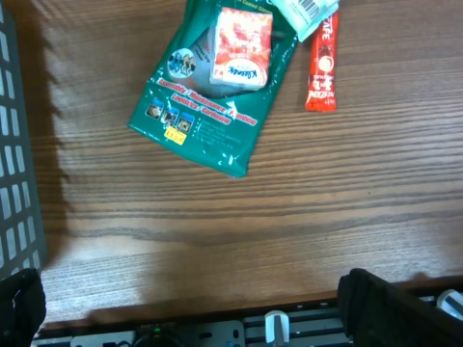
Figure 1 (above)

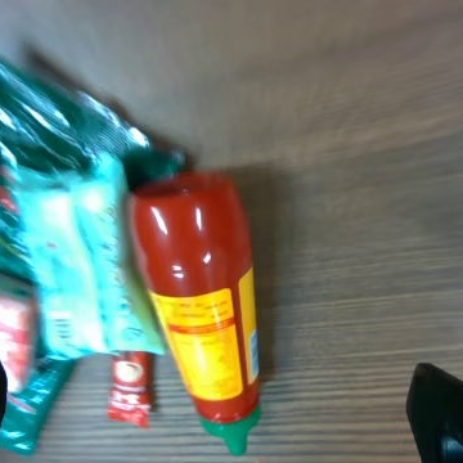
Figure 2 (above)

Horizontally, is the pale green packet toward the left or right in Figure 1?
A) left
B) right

B

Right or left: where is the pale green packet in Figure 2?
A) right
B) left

B

